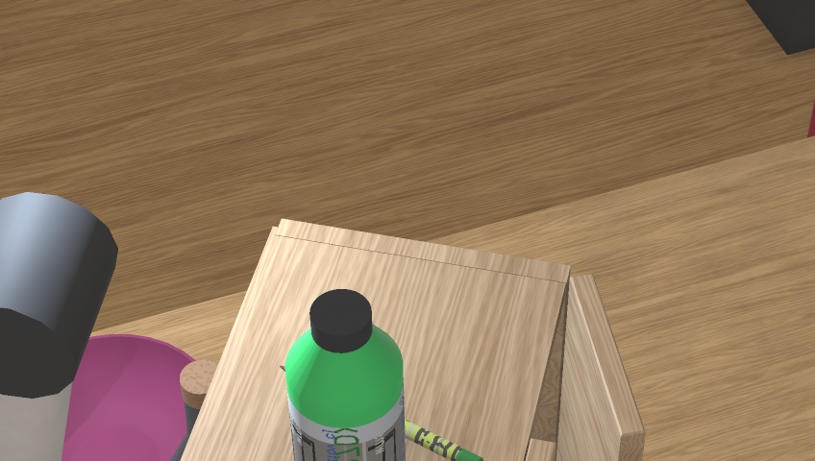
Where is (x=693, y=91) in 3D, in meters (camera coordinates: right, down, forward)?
(0.468, -0.227, 3.014)

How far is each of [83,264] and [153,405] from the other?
0.579 meters

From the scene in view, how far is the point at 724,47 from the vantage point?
3.088 metres

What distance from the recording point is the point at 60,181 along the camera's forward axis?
2.893m

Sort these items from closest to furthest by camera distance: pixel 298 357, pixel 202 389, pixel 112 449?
pixel 298 357, pixel 202 389, pixel 112 449

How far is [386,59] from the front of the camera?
308.1cm

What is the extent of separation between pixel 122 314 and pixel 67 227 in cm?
167.1

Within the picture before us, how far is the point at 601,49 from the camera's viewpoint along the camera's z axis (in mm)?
3090

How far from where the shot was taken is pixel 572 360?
1.109 m

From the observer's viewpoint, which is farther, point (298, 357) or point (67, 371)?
point (67, 371)

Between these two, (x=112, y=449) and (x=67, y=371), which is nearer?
(x=67, y=371)

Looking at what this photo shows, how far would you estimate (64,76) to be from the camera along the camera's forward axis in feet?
10.052

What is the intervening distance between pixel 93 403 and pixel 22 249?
0.599m

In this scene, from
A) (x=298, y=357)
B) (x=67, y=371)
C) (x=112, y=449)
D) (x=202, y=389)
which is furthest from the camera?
(x=112, y=449)

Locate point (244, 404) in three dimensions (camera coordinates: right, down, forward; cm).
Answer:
(-9.0, 9.6, 101.9)

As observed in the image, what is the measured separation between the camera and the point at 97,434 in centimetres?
159.9

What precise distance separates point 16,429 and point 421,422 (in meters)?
0.264

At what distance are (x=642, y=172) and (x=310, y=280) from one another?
1861 mm

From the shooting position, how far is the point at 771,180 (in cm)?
180.5

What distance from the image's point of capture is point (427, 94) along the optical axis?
3.019 metres

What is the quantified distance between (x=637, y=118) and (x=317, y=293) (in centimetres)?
195.7

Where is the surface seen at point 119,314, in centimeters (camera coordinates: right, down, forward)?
(-42.2, 12.3, 270.2)
